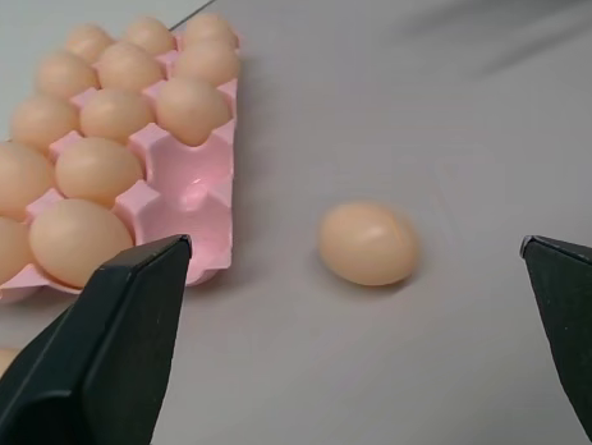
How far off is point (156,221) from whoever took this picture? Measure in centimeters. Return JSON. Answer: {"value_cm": 25.0}
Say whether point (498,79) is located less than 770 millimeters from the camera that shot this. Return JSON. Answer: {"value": true}
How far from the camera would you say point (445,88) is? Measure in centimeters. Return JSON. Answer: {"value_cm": 33.6}
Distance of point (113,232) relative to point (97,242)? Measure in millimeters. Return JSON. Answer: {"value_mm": 9}
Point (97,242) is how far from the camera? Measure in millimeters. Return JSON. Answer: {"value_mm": 227}
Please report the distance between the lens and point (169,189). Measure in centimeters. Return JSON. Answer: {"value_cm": 27.4}
